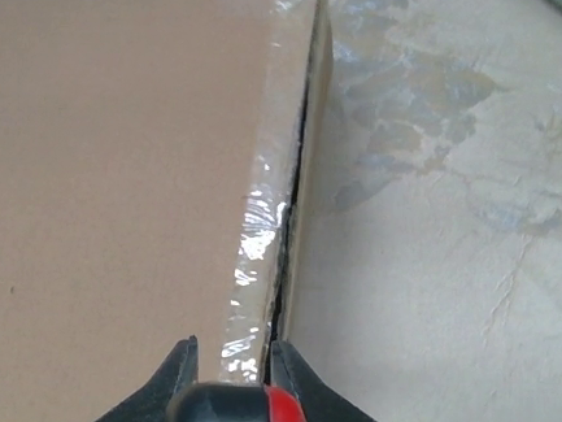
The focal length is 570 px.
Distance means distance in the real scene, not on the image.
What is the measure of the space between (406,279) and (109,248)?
5.97 inches

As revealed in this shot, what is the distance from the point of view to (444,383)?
0.908ft

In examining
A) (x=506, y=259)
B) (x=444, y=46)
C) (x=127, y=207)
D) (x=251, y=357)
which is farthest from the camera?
(x=444, y=46)

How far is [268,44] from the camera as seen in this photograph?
0.254m

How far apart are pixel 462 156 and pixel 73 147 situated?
0.666 feet

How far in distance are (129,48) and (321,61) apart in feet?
0.297

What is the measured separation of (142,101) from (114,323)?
0.100 metres

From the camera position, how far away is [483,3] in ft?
1.139

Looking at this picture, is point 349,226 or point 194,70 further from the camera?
point 349,226

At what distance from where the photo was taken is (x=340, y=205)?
0.310 meters

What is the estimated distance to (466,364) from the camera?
28.0cm

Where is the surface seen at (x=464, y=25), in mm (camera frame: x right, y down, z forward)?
(106, -108, 343)

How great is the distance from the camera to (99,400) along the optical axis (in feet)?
0.707

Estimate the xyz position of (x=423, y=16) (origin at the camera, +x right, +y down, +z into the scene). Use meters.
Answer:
(0.084, -0.115, 0.347)

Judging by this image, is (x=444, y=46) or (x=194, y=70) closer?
(x=194, y=70)

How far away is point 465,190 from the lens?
1.016ft

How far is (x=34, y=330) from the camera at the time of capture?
0.229 m

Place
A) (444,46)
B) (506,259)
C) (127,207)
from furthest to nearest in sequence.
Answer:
(444,46), (506,259), (127,207)

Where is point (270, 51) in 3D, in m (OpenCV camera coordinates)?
(-0.005, -0.070, 0.253)

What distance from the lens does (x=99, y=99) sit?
259mm

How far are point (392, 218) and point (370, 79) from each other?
8.5 centimetres

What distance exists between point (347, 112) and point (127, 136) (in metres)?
0.134
